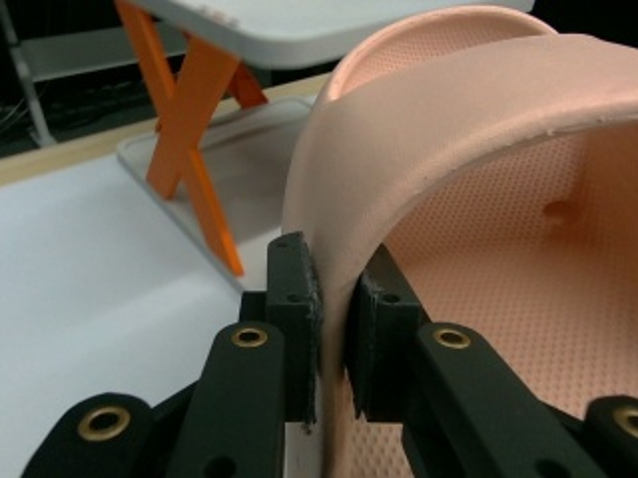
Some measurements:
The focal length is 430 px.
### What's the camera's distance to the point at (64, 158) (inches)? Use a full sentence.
Measured from the camera, the point at (64, 158) is 17.6 inches away.

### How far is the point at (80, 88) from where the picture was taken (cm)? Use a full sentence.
The point at (80, 88) lies at roughly 200.1 centimetres from the camera.

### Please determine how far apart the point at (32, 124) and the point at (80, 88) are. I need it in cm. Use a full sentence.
Taking depth into account, the point at (32, 124) and the point at (80, 88) are 36.0 centimetres apart.

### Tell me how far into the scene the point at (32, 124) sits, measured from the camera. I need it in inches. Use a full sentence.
The distance between the lens and the point at (32, 124) is 68.5 inches.

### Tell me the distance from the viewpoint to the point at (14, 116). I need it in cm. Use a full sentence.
The point at (14, 116) is at a depth of 174.7 centimetres.

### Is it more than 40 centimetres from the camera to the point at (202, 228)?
No

